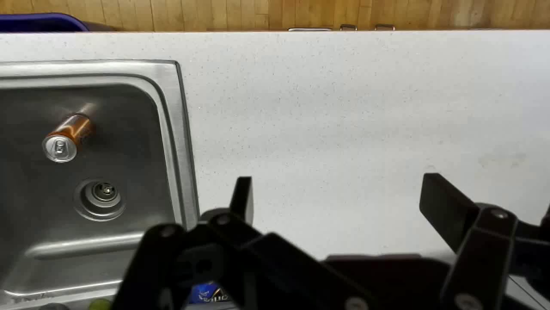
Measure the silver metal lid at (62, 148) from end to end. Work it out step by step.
Physical span ≈ 5.7 cm
Edge pixels: (43, 148), (76, 148)
Span in the image = 76 - 43 = 33 px
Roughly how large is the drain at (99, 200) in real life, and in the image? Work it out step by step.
Physical span ≈ 9.9 cm
Edge pixels: (99, 180), (99, 220)
Span in the image = 220 - 180 = 40 px
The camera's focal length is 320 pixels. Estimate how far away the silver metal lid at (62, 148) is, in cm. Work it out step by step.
Depth = focal length × physical span / span in the image = 320 × 5.7 / 33 = 55.3 cm
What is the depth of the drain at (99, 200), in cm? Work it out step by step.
Depth = focal length × physical span / span in the image = 320 × 9.9 / 40 = 79.2 cm
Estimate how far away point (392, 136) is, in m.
0.66
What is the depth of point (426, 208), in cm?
15.7
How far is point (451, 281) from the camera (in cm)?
7.7
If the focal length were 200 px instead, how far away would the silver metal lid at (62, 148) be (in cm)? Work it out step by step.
Depth = focal length × physical span / span in the image = 200 × 5.7 / 33 = 34.5 cm
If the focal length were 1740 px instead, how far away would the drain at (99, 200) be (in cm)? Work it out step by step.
Depth = focal length × physical span / span in the image = 1740 × 9.9 / 40 = 430.6 cm
